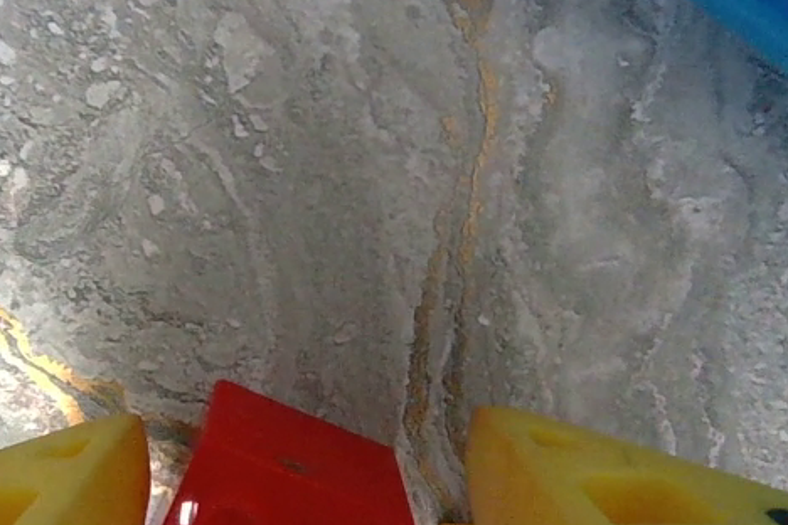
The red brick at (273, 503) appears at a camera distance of 8 cm.
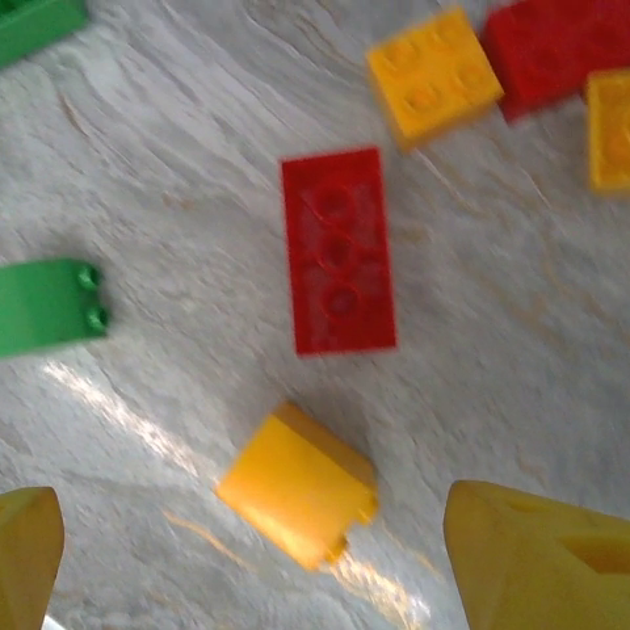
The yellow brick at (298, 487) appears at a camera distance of 15 cm.
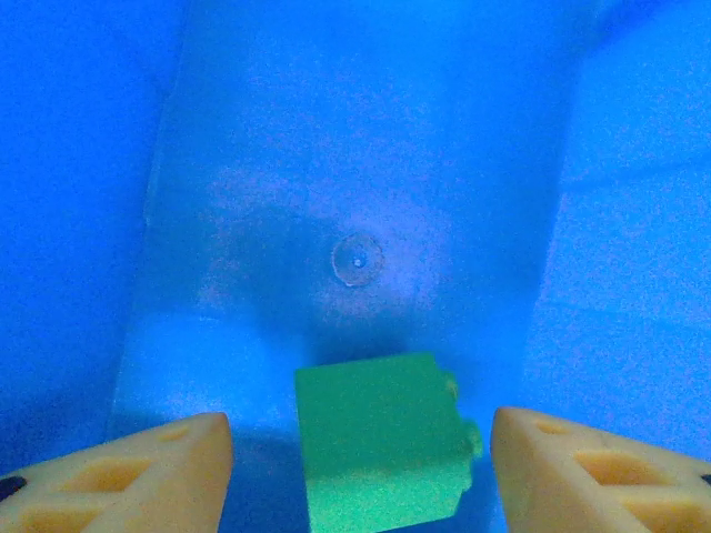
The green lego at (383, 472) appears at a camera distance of 9 cm.
